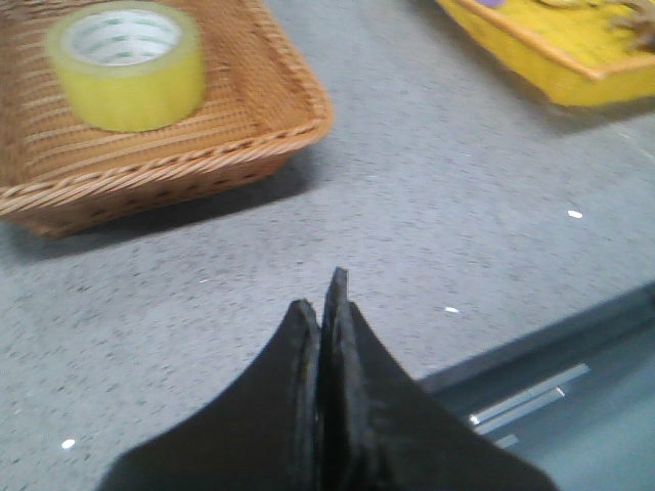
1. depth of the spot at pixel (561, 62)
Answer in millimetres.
~378 millimeters
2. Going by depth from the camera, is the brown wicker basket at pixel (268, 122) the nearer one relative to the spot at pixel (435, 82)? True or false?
true
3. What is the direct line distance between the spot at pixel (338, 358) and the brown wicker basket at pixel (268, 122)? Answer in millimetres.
~318 millimeters
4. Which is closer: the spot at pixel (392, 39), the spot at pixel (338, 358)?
the spot at pixel (338, 358)
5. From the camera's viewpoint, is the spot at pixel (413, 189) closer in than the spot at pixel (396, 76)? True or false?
true
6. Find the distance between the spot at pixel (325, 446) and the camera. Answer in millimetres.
~90 millimeters
